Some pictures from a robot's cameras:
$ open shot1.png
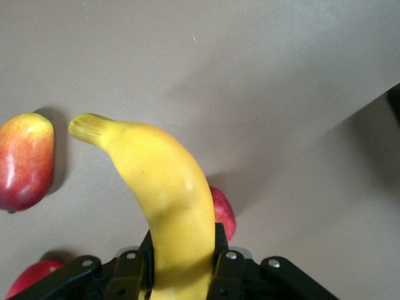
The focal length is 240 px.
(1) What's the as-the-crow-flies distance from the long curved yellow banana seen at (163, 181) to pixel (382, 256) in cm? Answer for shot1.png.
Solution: 37.1 centimeters
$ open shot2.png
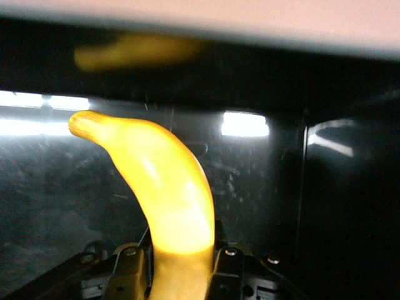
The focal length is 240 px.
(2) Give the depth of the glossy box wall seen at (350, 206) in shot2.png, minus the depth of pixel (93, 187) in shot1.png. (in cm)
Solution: -17.8 centimeters
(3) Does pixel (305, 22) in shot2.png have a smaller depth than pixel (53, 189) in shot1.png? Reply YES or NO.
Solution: YES
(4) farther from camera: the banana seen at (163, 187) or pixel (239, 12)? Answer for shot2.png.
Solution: Pixel (239, 12)
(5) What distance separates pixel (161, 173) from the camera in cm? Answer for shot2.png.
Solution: 11.8 centimeters
